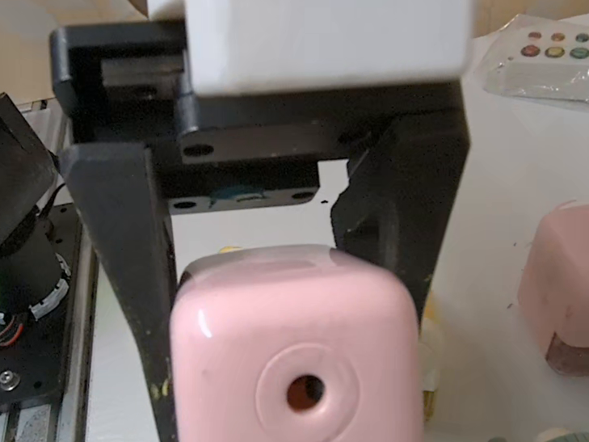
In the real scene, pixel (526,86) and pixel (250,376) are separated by 21 in, point to point.
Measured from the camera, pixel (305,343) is 4 in away.
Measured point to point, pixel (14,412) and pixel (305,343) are 13 in apart.
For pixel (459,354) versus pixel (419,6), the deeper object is pixel (459,354).
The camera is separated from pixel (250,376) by 4 in.
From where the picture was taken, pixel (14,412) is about 14 in away.
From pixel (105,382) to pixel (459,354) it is 10 in.
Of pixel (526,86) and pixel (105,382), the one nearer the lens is pixel (105,382).
